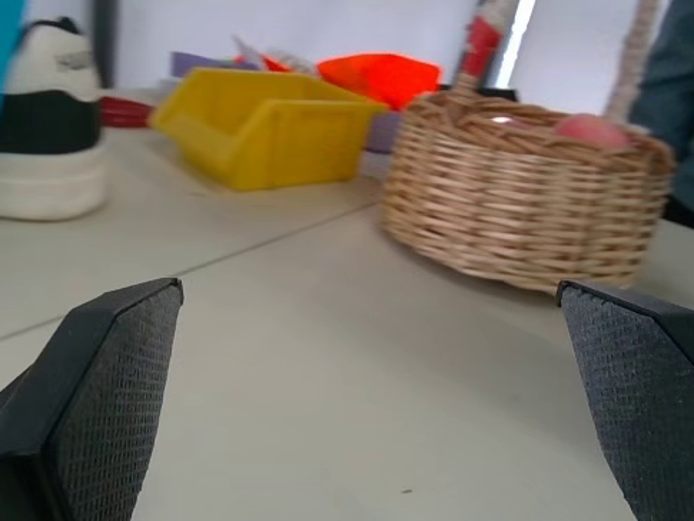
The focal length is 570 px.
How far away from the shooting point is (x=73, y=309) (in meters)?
0.07

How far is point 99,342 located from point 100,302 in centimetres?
1.2

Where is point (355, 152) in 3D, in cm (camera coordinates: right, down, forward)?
(0.8, -10.2, 53.5)

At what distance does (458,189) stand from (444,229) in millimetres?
29

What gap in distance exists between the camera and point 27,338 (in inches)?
9.40

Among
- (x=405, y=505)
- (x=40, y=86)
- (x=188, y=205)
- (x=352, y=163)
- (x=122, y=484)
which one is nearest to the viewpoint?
(x=122, y=484)

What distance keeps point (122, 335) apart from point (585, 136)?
0.34 metres

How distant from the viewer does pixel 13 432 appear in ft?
0.19

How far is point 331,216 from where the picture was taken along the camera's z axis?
1.458 ft

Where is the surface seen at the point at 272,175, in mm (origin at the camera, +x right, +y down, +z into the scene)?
(-63, -71, 473)

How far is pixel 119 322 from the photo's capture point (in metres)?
0.07

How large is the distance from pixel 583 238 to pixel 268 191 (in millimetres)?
249

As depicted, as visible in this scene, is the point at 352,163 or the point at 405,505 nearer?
the point at 405,505

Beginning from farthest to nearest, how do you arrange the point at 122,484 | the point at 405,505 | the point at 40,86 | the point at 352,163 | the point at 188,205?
the point at 352,163
the point at 188,205
the point at 40,86
the point at 405,505
the point at 122,484

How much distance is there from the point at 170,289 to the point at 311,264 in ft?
0.87

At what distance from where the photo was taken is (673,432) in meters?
0.07

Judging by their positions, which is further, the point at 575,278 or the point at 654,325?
the point at 575,278

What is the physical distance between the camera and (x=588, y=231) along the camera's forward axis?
13.74 inches

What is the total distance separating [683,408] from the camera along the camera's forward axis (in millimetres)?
70

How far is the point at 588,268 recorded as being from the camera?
0.36 metres

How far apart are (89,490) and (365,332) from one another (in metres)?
0.24

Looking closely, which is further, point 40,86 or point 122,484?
point 40,86

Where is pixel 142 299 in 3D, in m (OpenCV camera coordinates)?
(-0.030, 0.006, 0.083)
